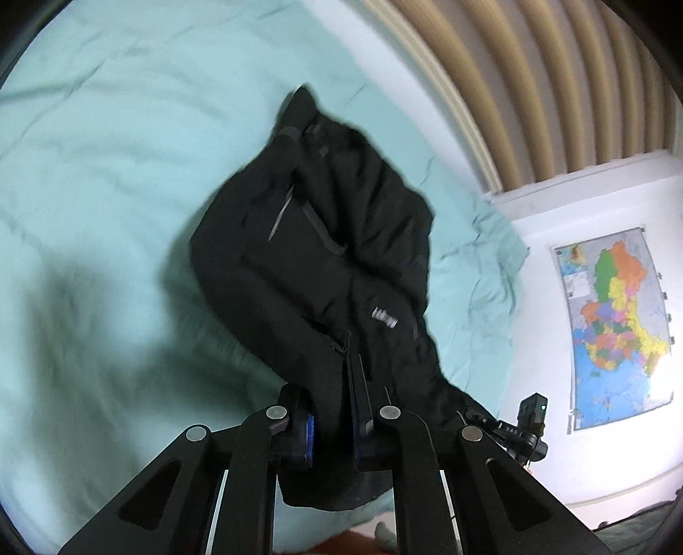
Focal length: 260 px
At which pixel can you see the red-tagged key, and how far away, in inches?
I can't spot any red-tagged key.
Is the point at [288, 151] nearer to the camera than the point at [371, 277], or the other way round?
The point at [288, 151]
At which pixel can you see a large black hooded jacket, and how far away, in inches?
[323, 238], 14.0 in
